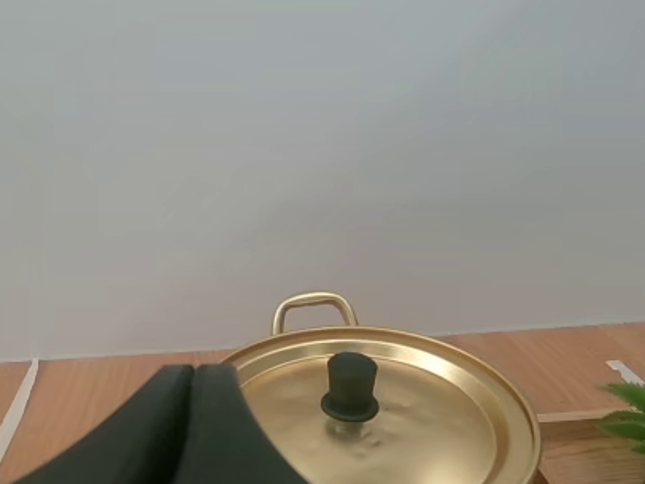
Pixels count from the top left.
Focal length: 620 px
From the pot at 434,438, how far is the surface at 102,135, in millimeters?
307
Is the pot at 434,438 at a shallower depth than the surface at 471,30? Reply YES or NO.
YES.
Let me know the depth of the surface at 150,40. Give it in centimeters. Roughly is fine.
42
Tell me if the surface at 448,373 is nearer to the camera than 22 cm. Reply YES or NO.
NO.
